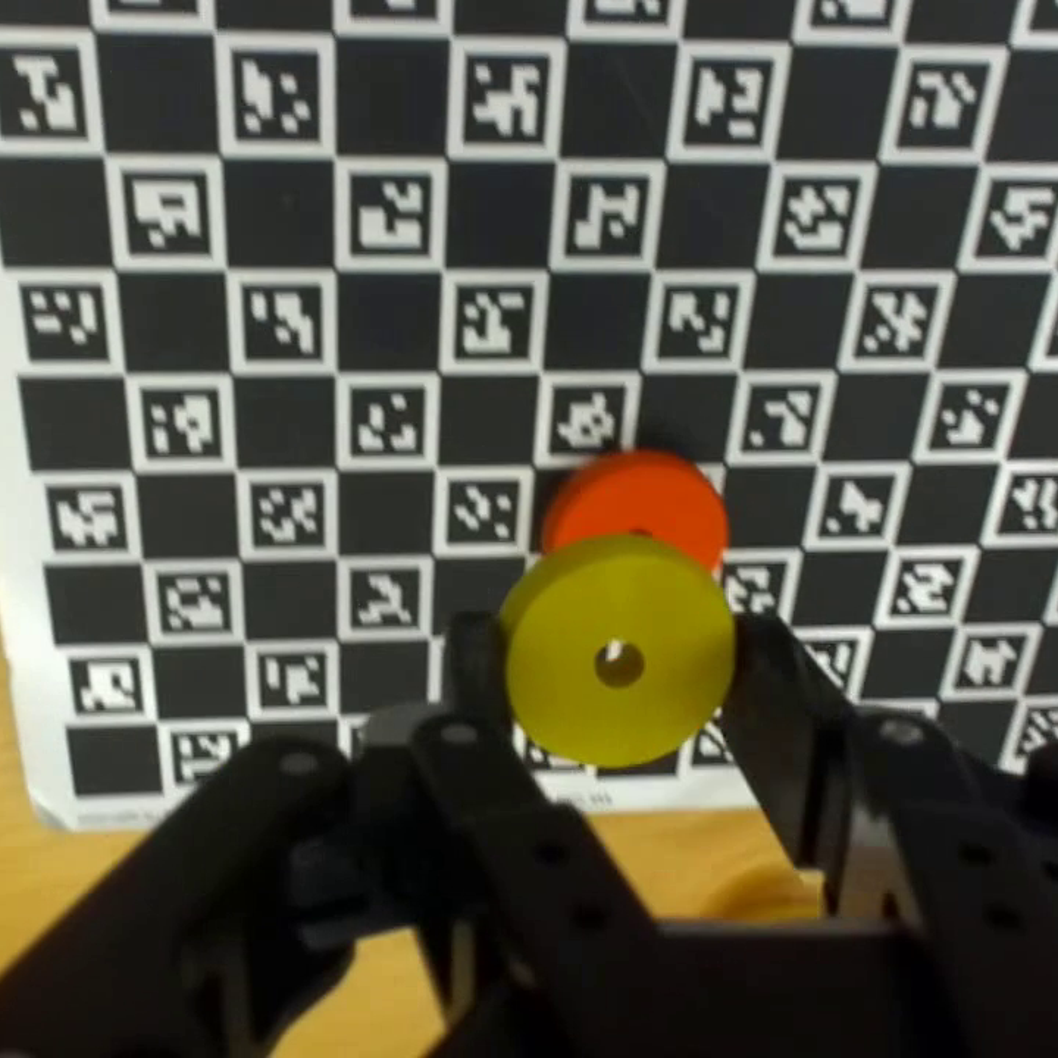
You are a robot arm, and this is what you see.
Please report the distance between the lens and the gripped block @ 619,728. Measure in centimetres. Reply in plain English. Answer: From the lens, the gripped block @ 619,728 is about 16.2 cm away.
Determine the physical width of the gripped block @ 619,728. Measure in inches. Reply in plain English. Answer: The gripped block @ 619,728 is roughly 1.4 in across.
